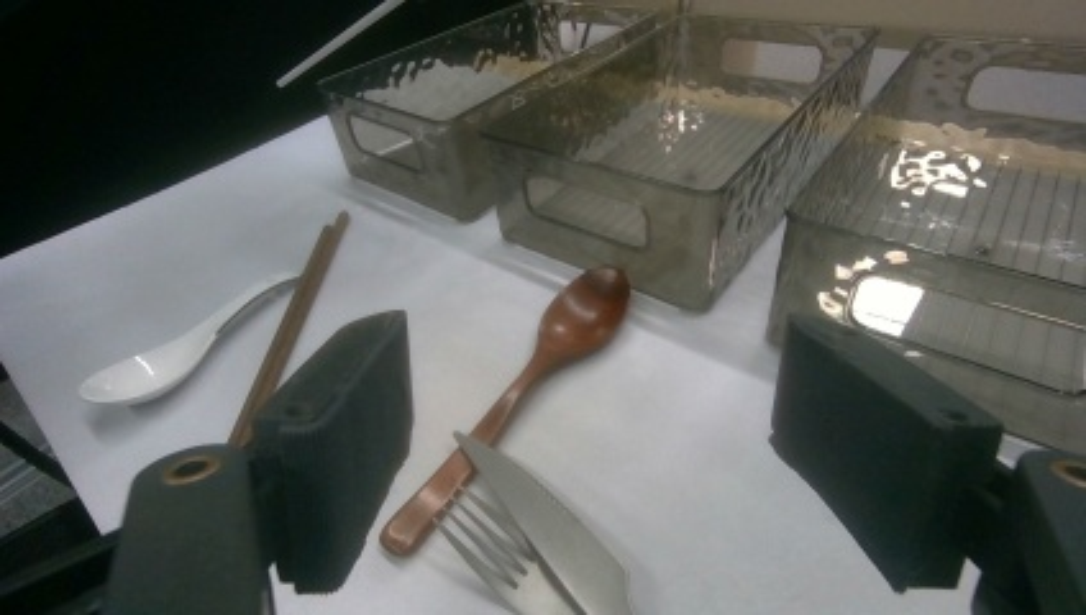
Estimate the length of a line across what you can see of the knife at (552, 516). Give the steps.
True size ~ 1.8 cm
Edges: (529, 537), (565, 505)
Apparent size = sqrt((565 - 529)**2 + (537 - 505)**2) = 48 px
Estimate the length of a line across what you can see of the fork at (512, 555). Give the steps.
True size ~ 2.1 cm
Edges: (487, 580), (528, 541)
Apparent size = sqrt((528 - 487)**2 + (580 - 541)**2) = 57 px
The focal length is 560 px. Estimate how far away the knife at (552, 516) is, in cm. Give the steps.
Distance = focal length * true size / apparent size = 560 * 1.8 / 48 = 21.0 cm
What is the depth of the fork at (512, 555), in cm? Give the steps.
Distance = focal length * true size / apparent size = 560 * 2.1 / 57 = 20.6 cm
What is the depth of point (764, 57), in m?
0.449
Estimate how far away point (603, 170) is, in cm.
28.0
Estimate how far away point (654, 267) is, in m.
0.299
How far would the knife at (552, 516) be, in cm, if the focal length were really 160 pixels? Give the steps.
Distance = focal length * true size / apparent size = 160 * 1.8 / 48 = 6.0 cm
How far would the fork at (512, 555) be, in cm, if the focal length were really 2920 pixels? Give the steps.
Distance = focal length * true size / apparent size = 2920 * 2.1 / 57 = 107.6 cm
